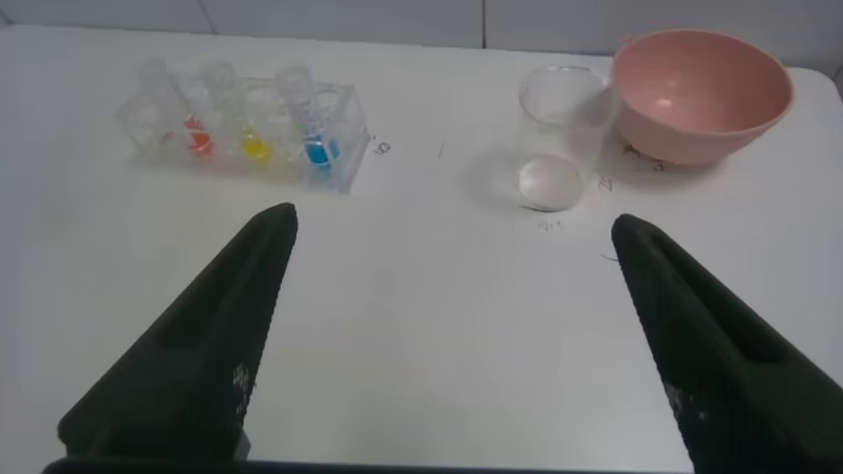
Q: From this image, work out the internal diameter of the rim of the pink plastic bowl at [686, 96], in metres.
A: 0.142 m
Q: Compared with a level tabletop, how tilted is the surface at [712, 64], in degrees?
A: 66°
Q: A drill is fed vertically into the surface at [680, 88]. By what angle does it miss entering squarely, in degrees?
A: 45°
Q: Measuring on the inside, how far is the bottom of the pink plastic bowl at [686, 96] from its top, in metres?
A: 0.063 m
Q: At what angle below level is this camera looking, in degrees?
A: 56°
